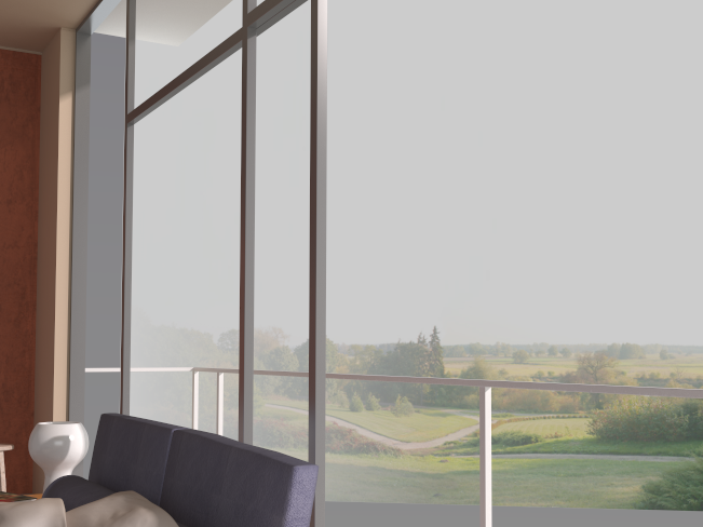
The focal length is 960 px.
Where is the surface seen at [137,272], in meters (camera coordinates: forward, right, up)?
(23.78, -5.26, -0.23)

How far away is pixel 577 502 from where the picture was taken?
21304mm

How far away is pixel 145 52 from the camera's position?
24272 mm

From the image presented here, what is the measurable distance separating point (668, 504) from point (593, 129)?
866 cm

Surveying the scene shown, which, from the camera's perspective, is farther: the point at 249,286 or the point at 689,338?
the point at 689,338

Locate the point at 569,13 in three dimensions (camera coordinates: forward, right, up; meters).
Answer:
(22.36, 5.07, 5.81)

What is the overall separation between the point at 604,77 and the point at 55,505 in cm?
2123

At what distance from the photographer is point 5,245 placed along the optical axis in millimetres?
6240

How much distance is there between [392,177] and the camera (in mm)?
22795

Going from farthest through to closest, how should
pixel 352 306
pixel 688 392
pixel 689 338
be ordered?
pixel 352 306, pixel 689 338, pixel 688 392

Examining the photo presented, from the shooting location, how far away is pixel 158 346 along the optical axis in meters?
23.5

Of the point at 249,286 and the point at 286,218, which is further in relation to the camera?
the point at 286,218

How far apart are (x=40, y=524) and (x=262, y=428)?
20734mm

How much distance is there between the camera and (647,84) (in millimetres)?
21882

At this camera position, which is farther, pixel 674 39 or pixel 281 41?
pixel 281 41

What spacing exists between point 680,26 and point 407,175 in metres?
7.07

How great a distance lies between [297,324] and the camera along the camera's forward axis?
2290 centimetres

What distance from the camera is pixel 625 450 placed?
21.2 m

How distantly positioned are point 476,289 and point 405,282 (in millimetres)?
1682

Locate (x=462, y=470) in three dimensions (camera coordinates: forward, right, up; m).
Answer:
(21.86, 2.57, -4.77)

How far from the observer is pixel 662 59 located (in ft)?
71.7

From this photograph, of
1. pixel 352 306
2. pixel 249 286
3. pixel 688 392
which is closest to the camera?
pixel 688 392

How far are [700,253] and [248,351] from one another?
19655 millimetres
